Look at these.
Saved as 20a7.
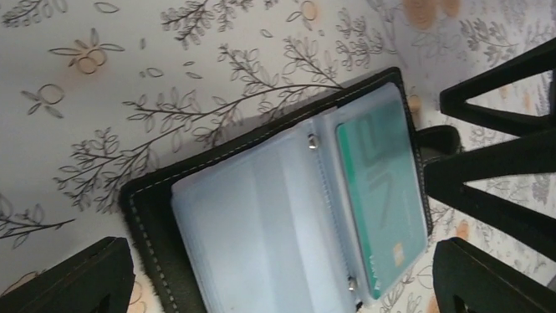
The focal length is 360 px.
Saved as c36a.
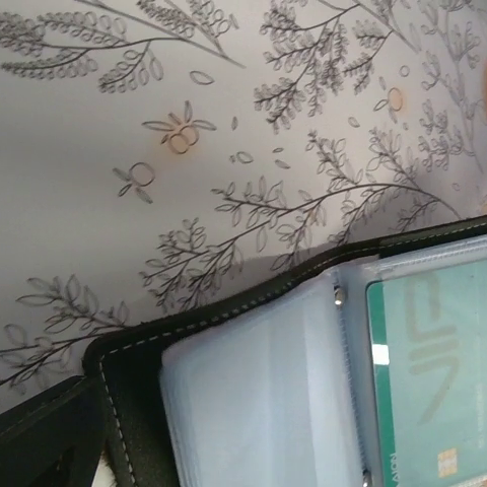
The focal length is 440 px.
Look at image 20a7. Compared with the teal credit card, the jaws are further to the left in the image.
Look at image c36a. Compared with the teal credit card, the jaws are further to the left in the image.
